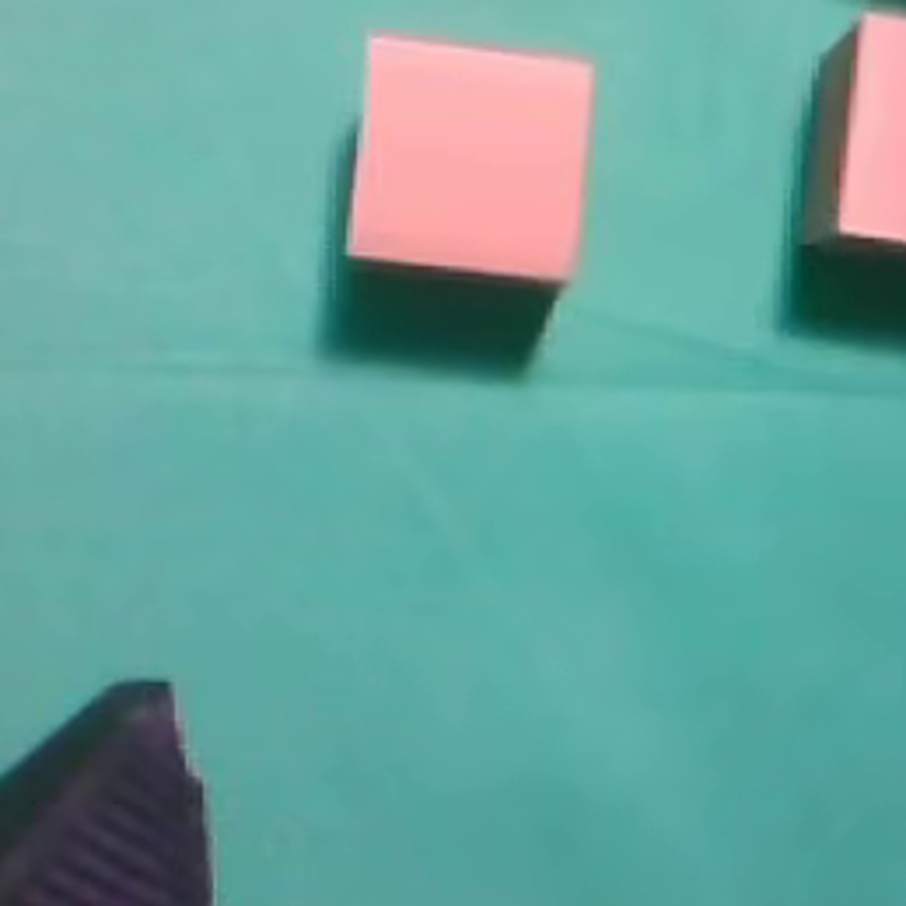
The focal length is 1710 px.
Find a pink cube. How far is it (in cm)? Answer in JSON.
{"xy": [477, 131], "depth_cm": 22.6}
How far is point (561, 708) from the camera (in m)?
0.253
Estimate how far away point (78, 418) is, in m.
0.248
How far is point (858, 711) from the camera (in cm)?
25.8
